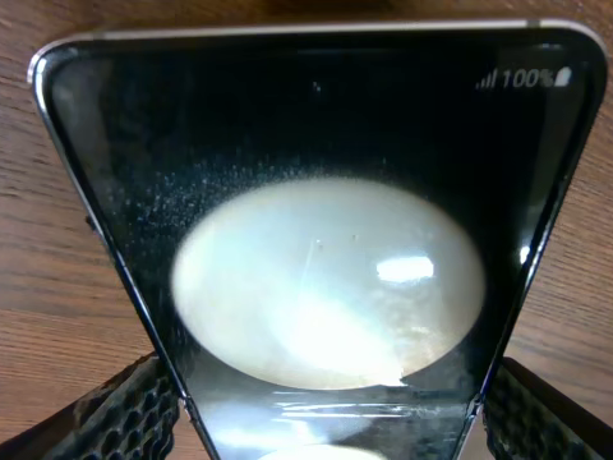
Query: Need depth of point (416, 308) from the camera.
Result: 0.072 m.
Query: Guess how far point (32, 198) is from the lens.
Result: 0.097 m.
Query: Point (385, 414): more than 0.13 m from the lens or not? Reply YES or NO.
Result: NO.
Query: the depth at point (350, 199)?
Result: 0.060 m.
